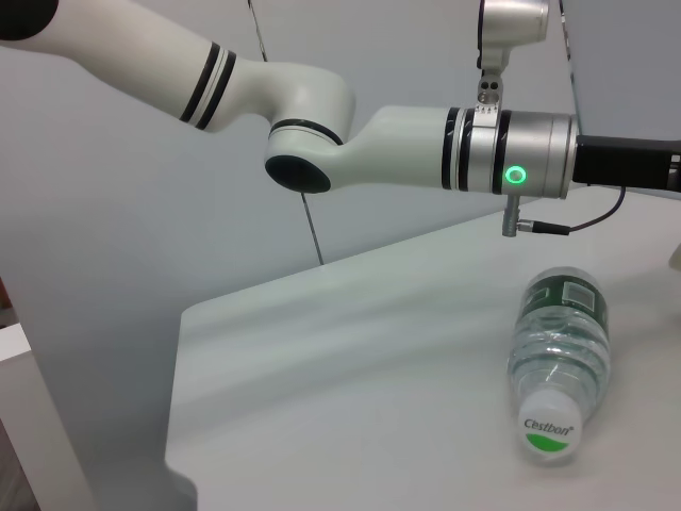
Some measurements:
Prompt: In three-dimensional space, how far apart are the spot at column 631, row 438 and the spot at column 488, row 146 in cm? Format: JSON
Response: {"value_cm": 20}

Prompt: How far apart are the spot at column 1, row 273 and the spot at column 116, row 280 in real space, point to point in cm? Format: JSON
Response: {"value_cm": 13}

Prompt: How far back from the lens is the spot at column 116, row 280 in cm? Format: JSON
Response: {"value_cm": 84}

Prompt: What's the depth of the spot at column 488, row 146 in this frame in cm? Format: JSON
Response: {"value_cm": 43}

